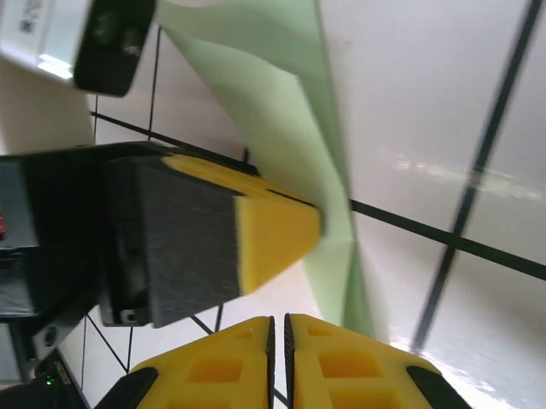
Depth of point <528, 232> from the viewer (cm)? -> It's about 9cm away.
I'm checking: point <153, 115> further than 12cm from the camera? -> yes
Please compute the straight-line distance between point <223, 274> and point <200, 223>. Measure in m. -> Best guess: 0.02m.
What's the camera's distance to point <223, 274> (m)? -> 0.11m, roughly.
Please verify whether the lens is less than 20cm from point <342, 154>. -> yes
